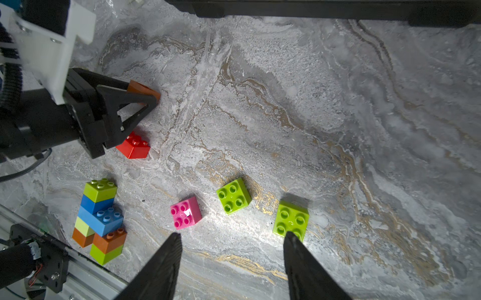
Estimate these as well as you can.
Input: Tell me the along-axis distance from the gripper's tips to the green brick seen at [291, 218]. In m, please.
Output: About 0.067 m, forward only.
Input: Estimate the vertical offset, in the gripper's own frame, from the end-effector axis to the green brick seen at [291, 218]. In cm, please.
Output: You'd move 5.7 cm down.
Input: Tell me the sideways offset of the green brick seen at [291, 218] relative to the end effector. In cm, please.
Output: About 6.2 cm right, I think.
